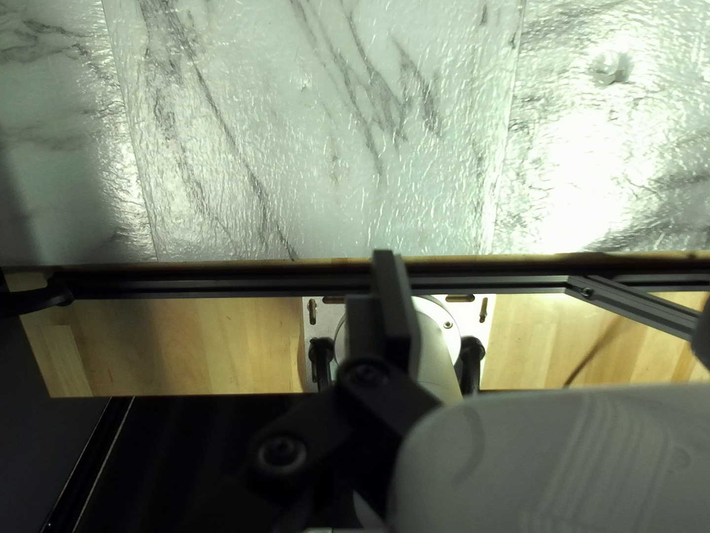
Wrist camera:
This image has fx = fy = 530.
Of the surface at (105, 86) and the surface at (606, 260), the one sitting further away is the surface at (606, 260).
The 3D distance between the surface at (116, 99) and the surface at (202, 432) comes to 64.8 cm.
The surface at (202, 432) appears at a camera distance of 91.3 cm.
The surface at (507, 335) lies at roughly 55.4 cm from the camera.
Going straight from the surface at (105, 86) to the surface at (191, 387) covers 31.5 cm.
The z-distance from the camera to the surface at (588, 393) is 8.4 cm.
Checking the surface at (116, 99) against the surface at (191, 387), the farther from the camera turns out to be the surface at (191, 387).
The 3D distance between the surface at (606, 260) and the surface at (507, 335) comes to 11.6 cm.
